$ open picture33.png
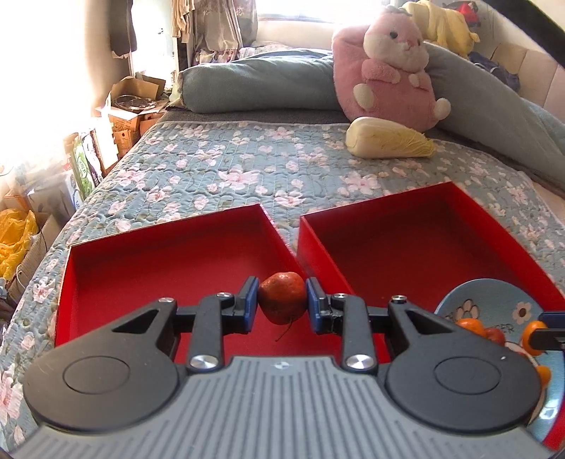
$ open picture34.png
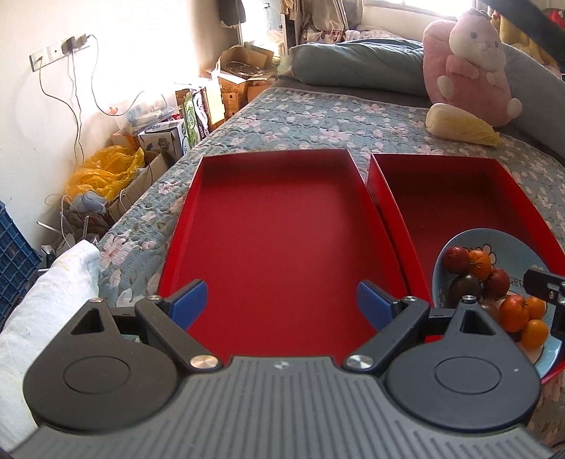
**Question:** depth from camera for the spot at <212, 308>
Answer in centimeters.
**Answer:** Around 25.4 centimeters

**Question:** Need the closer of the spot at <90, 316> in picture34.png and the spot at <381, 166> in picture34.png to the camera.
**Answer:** The spot at <90, 316> in picture34.png

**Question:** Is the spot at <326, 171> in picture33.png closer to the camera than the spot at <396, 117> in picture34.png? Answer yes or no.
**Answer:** Yes

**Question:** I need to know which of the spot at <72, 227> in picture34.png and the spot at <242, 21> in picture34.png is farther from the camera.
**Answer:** The spot at <242, 21> in picture34.png

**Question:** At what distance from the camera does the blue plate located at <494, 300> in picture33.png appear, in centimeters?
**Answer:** Around 21.4 centimeters

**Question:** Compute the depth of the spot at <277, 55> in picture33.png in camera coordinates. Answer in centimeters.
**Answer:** Around 75.9 centimeters

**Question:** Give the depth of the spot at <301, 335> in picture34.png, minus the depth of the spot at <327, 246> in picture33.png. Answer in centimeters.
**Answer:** -4.4 centimeters

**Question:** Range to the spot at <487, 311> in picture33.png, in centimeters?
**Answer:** Around 21.4 centimeters

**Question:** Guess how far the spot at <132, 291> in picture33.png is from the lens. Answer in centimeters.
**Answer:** Around 23.3 centimeters

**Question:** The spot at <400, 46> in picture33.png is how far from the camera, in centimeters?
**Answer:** Around 49.7 centimeters

